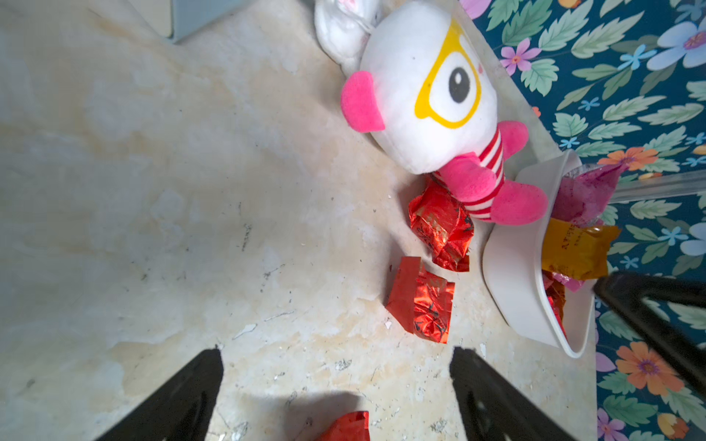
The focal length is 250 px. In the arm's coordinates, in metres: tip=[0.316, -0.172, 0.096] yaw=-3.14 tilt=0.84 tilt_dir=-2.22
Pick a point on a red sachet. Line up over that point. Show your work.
Red sachet: at (420, 302)
Where the gripper would land: (272, 321)
Offset right in the image: about 0.104 m
Offset up in the image: about 0.008 m
Image right, in the arm's axes = (cos(yaw), sin(yaw)) = (cos(-3.14), sin(-3.14)) = (-1.000, -0.002)
Image up, in the arm's axes = (-sin(yaw), cos(yaw)) = (0.002, -1.000)
Move = offset right * image right + offset up * image up = 0.104 * (-1.000, -0.002) + 0.008 * (0.002, -1.000) = (-0.104, -0.008) m
New position = tip + move = (0.316, -0.172) + (-0.104, -0.008) = (0.212, -0.180) m
Distance to move = sqrt((-0.104)^2 + (-0.008)^2) = 0.104 m
Lined up to begin with (within 0.02 m)? 0.104 >= 0.02, so no
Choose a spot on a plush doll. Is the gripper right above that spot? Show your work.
Plush doll: at (417, 97)
Where the gripper would land: (272, 321)
Offset right in the image: about 0.061 m
Offset up in the image: about 0.133 m
Image right, in the arm's axes = (cos(yaw), sin(yaw)) = (cos(-3.14), sin(-3.14)) = (-1.000, -0.002)
Image up, in the arm's axes = (-sin(yaw), cos(yaw)) = (0.002, -1.000)
Move = offset right * image right + offset up * image up = 0.061 * (-1.000, -0.002) + 0.133 * (0.002, -1.000) = (-0.061, -0.133) m
New position = tip + move = (0.316, -0.172) + (-0.061, -0.133) = (0.255, -0.305) m
Distance to move = sqrt((-0.061)^2 + (-0.133)^2) = 0.146 m
Lined up (within 0.02 m)? 0.146 >= 0.02, so no
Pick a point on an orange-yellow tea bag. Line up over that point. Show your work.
Orange-yellow tea bag: at (574, 248)
Where the gripper would land: (272, 321)
Offset right in the image: about 0.276 m
Offset up in the image: about 0.051 m
Image right, in the arm's axes = (cos(yaw), sin(yaw)) = (cos(-3.14), sin(-3.14)) = (-1.000, -0.002)
Image up, in the arm's axes = (-sin(yaw), cos(yaw)) = (0.002, -1.000)
Move = offset right * image right + offset up * image up = 0.276 * (-1.000, -0.002) + 0.051 * (0.002, -1.000) = (-0.276, -0.052) m
New position = tip + move = (0.316, -0.172) + (-0.276, -0.052) = (0.040, -0.224) m
Distance to move = sqrt((-0.276)^2 + (-0.052)^2) = 0.281 m
Lined up to begin with (within 0.02 m)? 0.281 >= 0.02, so no
